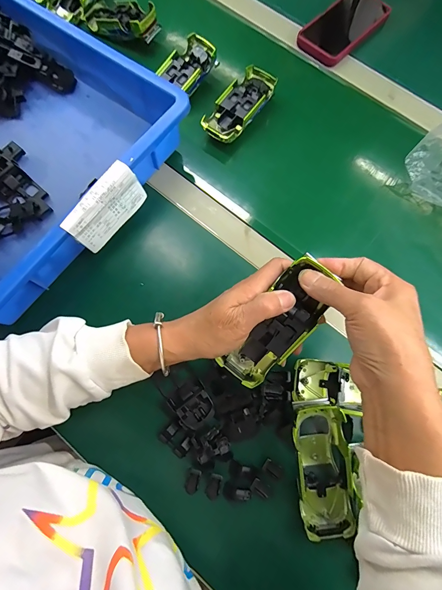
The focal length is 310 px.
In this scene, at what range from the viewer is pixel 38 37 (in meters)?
0.440

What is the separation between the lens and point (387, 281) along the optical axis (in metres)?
0.246

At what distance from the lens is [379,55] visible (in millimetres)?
738

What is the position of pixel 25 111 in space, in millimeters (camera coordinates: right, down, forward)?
(-286, -270, 448)

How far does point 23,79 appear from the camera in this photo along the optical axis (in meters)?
0.445

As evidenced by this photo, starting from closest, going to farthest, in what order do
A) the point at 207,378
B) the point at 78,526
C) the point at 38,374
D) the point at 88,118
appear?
1. the point at 78,526
2. the point at 38,374
3. the point at 207,378
4. the point at 88,118

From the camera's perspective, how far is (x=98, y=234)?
0.369 m

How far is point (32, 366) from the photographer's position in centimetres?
27.1

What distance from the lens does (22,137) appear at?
0.434 m

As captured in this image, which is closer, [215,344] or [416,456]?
[416,456]

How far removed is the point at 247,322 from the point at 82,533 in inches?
7.79

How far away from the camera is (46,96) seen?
46.3 centimetres

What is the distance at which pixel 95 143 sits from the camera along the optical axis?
44.5 centimetres

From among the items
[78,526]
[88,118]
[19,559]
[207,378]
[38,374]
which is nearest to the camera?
[19,559]

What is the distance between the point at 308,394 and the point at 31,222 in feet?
1.337

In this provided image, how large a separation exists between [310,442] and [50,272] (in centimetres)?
35.7

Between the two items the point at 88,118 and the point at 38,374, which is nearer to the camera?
the point at 38,374

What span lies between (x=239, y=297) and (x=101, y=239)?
20.9 cm

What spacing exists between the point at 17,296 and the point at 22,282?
0.024 m

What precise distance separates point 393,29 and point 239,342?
0.869 meters

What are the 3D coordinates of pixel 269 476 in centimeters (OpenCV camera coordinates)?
(5.3, 19.9, 33.5)

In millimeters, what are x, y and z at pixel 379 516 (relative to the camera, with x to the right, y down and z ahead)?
(107, 150, 207)

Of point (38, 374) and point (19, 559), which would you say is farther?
point (38, 374)
